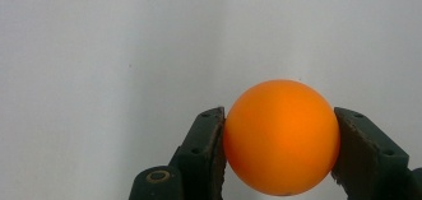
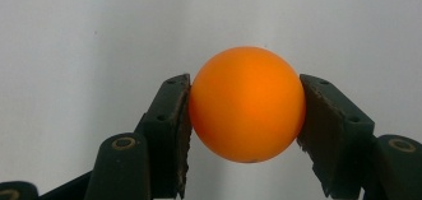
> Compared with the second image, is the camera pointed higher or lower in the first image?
higher
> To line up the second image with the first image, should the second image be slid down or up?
down
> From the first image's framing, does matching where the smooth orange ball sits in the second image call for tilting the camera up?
no
